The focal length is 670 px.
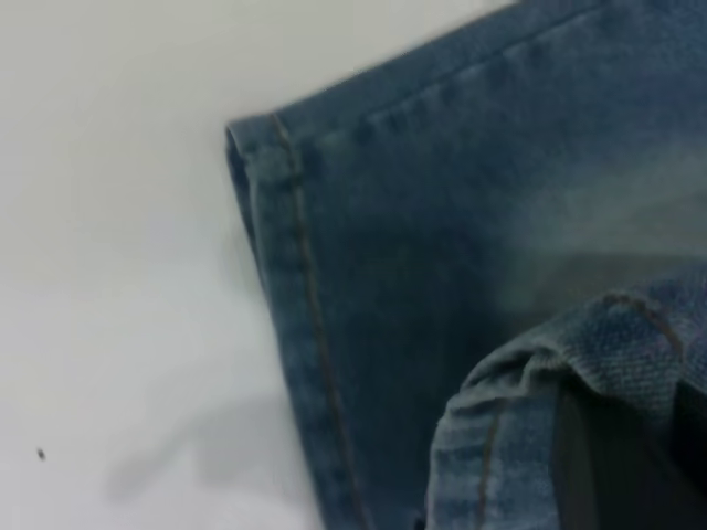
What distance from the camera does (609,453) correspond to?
0.099 metres

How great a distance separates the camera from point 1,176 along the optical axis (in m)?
0.316

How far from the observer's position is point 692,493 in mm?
89

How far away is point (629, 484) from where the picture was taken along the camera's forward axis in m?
0.091

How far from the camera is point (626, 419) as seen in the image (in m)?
0.109

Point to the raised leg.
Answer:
(520, 409)

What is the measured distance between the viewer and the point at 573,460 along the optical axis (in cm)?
11.0

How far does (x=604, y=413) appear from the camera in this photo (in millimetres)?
110

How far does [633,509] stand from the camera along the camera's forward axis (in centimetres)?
8.5
